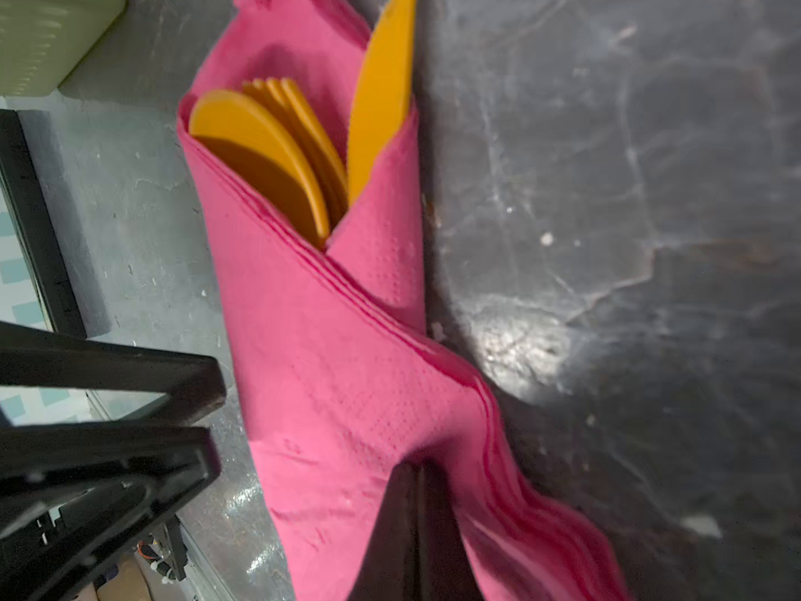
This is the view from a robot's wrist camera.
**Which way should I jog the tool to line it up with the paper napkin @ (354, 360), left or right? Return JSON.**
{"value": "left"}

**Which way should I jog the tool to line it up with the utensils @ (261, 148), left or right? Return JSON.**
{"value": "left"}

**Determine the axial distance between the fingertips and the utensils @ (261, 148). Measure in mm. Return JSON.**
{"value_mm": 21}

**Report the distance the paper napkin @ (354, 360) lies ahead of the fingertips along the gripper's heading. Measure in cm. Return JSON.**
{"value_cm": 0.7}

